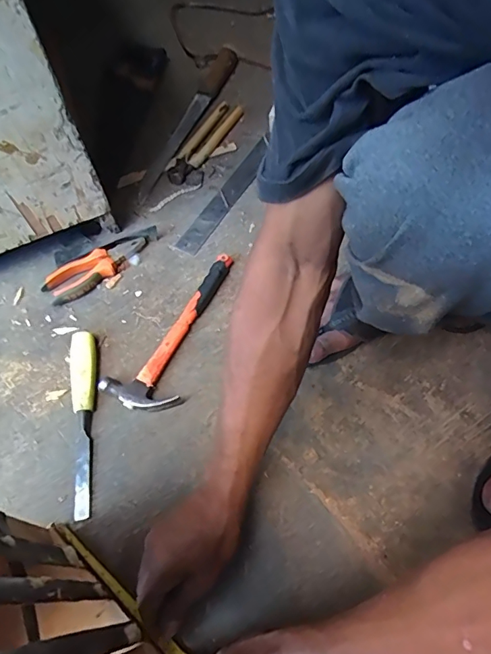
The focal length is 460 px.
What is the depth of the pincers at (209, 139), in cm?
84.5
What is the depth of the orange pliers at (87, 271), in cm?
69.0
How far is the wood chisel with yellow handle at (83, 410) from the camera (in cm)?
56.7
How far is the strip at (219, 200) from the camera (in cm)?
78.0
